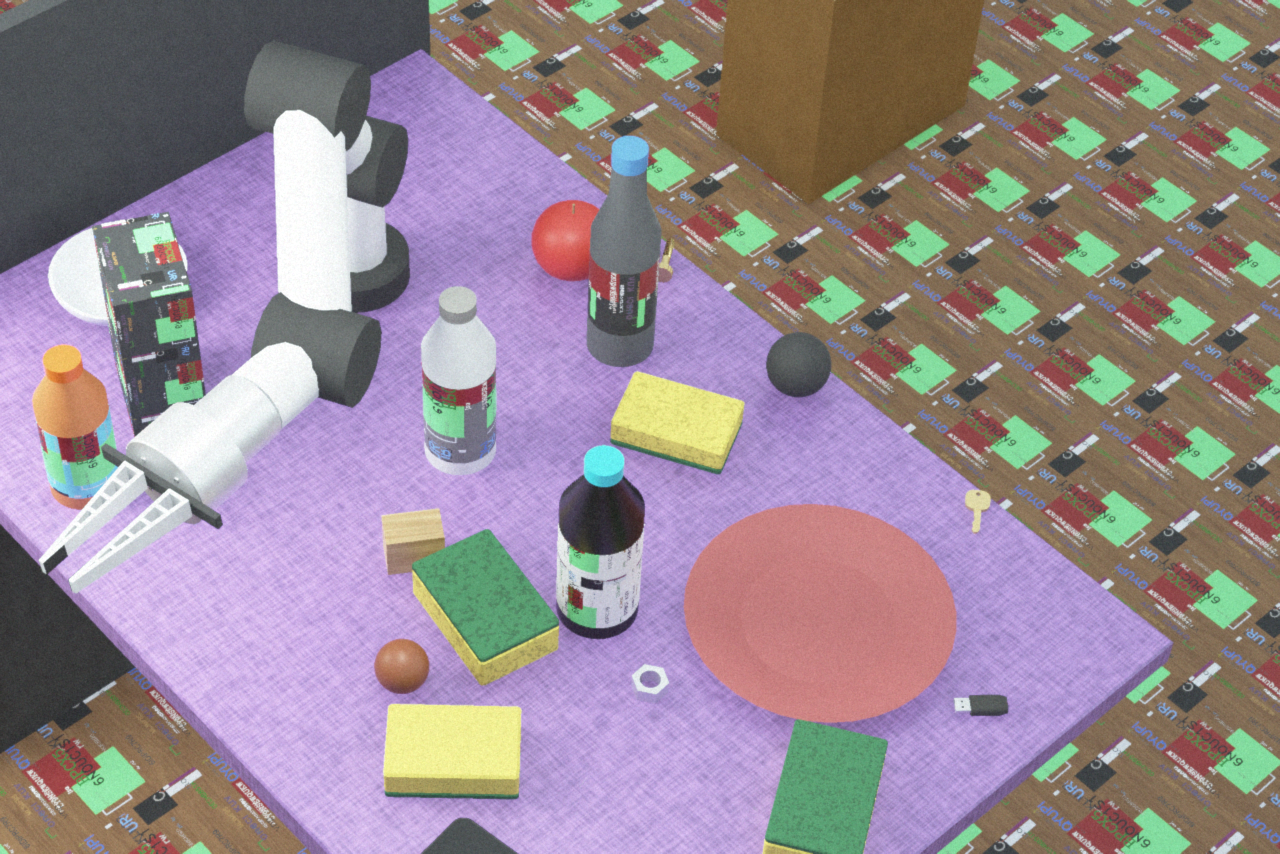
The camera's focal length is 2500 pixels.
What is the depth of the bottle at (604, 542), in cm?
193.5
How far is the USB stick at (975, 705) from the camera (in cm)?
193.4
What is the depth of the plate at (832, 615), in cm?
200.4
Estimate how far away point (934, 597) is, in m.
2.023
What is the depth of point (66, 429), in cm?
198.9
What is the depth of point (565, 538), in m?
1.926
